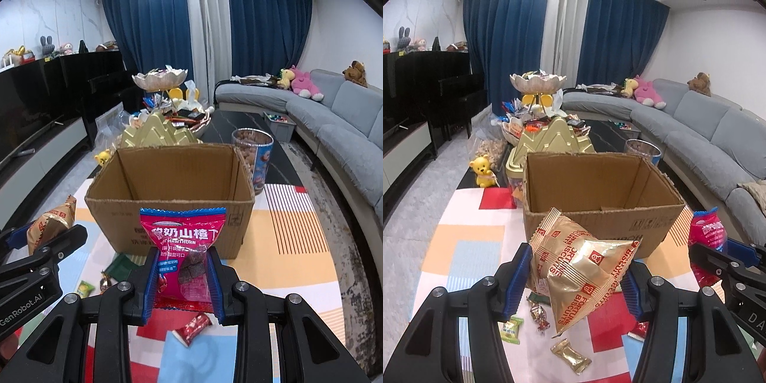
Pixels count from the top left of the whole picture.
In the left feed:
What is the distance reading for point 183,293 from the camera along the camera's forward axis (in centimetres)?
10.6

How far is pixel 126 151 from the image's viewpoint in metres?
0.336

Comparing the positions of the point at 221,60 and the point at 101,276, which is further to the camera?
the point at 221,60

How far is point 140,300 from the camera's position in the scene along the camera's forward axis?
67mm

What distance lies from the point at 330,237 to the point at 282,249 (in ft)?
2.373

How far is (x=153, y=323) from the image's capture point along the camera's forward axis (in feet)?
0.737

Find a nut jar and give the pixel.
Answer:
(253, 156)

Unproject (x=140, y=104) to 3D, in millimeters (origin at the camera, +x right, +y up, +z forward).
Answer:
(-733, 1305, 2418)

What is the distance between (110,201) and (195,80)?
8.364ft

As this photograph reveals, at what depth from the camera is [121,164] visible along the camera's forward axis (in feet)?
1.156

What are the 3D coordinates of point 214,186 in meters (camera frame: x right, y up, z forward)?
(0.049, 0.011, 0.380)

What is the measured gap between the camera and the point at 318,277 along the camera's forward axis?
25.9 centimetres

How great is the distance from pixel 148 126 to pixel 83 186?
31.0 centimetres

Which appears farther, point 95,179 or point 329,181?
point 329,181

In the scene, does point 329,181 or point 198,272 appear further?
point 329,181

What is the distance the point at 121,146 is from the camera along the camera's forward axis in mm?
398

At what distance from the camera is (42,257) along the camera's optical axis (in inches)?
3.20

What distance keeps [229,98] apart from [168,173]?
168.1 centimetres
